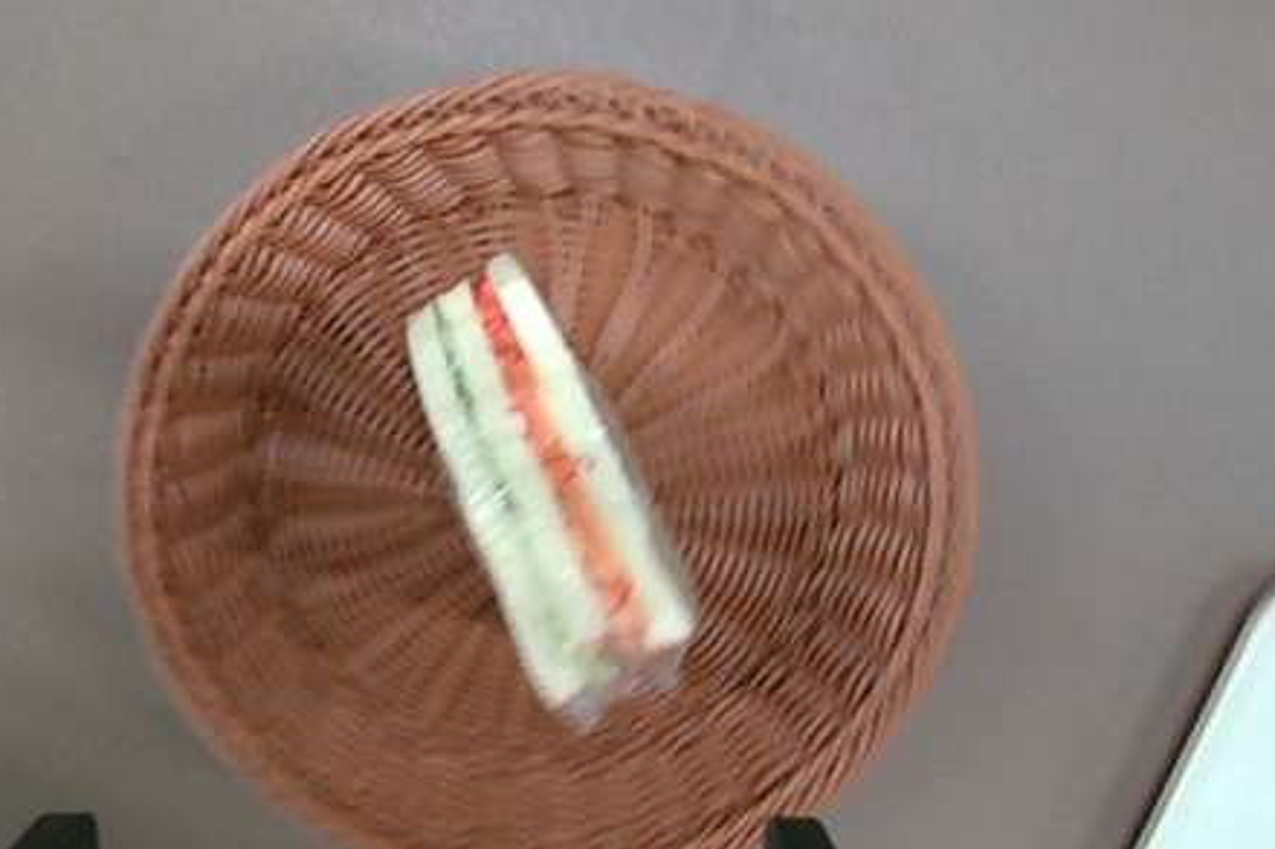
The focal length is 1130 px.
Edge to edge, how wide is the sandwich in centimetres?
5.2 centimeters

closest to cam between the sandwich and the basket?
The sandwich

